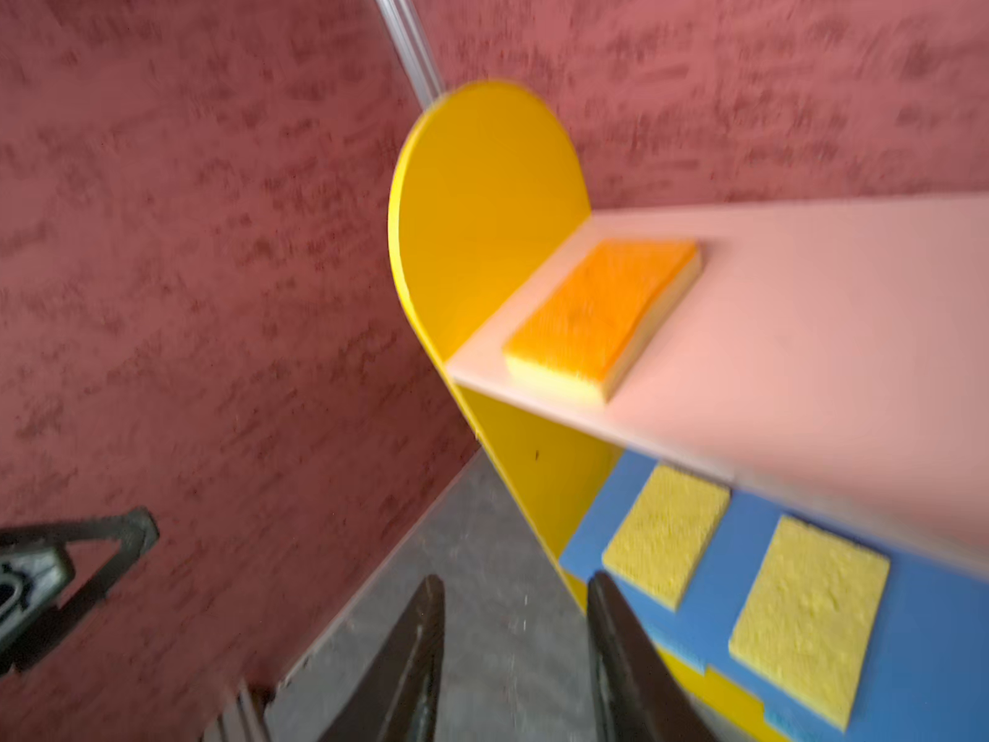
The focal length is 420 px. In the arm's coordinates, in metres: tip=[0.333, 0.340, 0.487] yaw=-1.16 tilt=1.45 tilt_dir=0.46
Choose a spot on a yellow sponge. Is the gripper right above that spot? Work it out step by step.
Yellow sponge: at (806, 619)
Spot straight below the gripper: (581, 704)
Error right in the picture ≈ 0.125 m
Error up in the picture ≈ 0.107 m
Picture right, in the arm's axes = (cos(yaw), sin(yaw)) = (cos(-1.16), sin(-1.16)) = (0.399, -0.917)
Picture up, in the arm's axes = (-sin(yaw), cos(yaw)) = (0.917, 0.399)
Move = error right · picture right + error up · picture up = 0.125 · (0.399, -0.917) + 0.107 · (0.917, 0.399) = (0.148, -0.072) m
New position = tip + move = (0.333, 0.340) + (0.148, -0.072) = (0.481, 0.268) m
Distance to move = √(0.148² + (-0.072)²) = 0.165 m
Lined up (within 0.02 m)? 0.165 ≥ 0.02, so no
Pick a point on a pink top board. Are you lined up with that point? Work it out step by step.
Pink top board: at (872, 369)
Spot straight below the gripper: (581, 704)
Error right in the picture ≈ 0.137 m
Error up in the picture ≈ 0.087 m
Picture right, in the arm's axes = (cos(yaw), sin(yaw)) = (cos(-1.16), sin(-1.16)) = (0.399, -0.917)
Picture up, in the arm's axes = (-sin(yaw), cos(yaw)) = (0.917, 0.399)
Move = error right · picture right + error up · picture up = 0.137 · (0.399, -0.917) + 0.087 · (0.917, 0.399) = (0.134, -0.091) m
New position = tip + move = (0.333, 0.340) + (0.134, -0.091) = (0.467, 0.249) m
Distance to move = √(0.134² + (-0.091)²) = 0.162 m
Lined up (within 0.02 m)? 0.162 ≥ 0.02, so no
